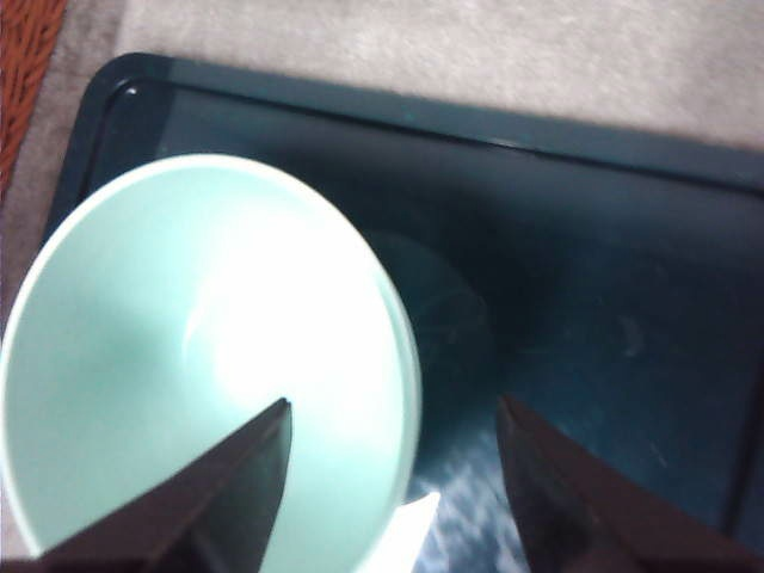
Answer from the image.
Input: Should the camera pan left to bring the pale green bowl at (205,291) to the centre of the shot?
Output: Yes
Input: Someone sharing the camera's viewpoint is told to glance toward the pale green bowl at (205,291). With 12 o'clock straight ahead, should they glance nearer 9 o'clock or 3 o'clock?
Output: 9 o'clock
